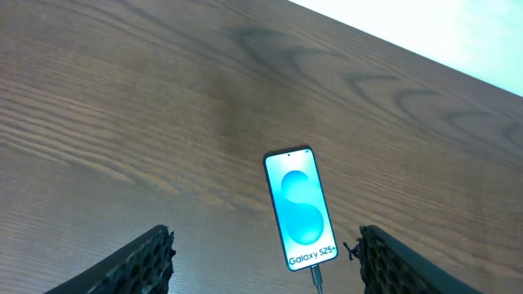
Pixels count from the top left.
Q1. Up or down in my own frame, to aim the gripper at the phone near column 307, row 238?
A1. down

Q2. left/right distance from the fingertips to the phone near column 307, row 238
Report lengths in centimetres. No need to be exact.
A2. right by 6

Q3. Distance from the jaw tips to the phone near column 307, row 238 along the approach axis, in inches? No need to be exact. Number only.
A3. 8

